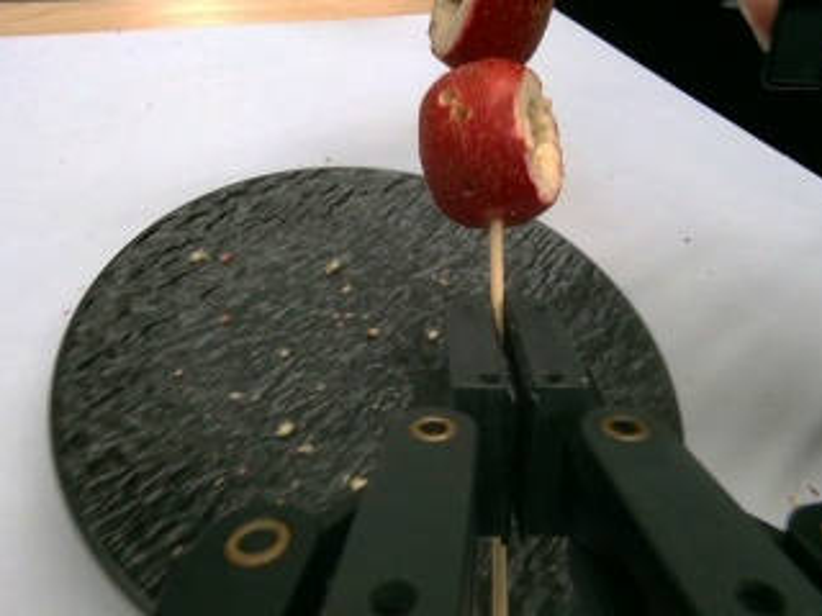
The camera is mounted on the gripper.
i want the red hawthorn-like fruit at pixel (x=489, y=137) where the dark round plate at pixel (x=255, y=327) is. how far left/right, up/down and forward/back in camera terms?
left: 7.3 cm, then down: 3.3 cm, then forward: 11.7 cm

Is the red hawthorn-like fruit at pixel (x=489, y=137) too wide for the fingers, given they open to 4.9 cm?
no

